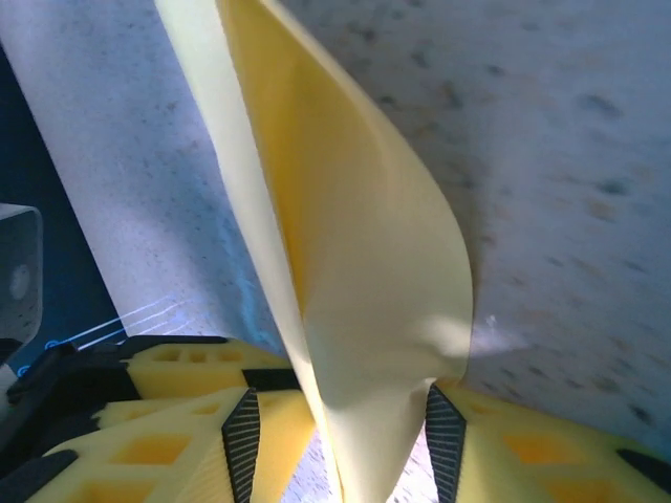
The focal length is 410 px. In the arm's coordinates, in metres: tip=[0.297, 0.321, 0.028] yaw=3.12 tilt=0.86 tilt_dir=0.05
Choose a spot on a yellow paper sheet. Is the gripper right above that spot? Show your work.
Yellow paper sheet: at (350, 230)
Spot straight below the gripper: (382, 380)
Offset right in the image ≈ -0.010 m
Offset up in the image ≈ 0.038 m
Image right, in the arm's axes = (cos(yaw), sin(yaw)) = (cos(3.12), sin(3.12)) = (-1.000, 0.022)
Image up, in the arm's axes = (-sin(yaw), cos(yaw)) = (-0.022, -1.000)
Move = offset right × image right + offset up × image up = -0.010 × (-1.000, 0.022) + 0.038 × (-0.022, -1.000) = (0.009, -0.038) m
Target = tip + move = (0.297, 0.321) + (0.009, -0.038) = (0.306, 0.283) m
Distance to move = √(0.009² + (-0.038)²) = 0.039 m
Lined up (within 0.02 m)? 0.039 ≥ 0.02, so no
